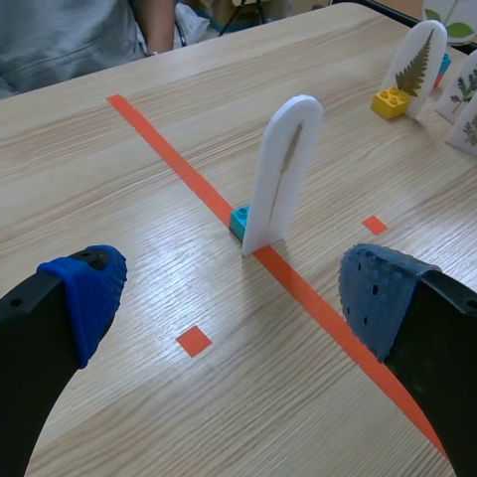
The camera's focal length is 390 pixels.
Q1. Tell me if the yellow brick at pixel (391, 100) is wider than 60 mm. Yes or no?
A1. no

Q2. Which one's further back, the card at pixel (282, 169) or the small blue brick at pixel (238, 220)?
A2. The small blue brick, I'd say.

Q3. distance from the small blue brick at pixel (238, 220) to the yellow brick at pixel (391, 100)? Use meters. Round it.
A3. Best guess: 0.29 m.

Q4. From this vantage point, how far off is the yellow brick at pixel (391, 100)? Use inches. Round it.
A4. Close to 19 in.

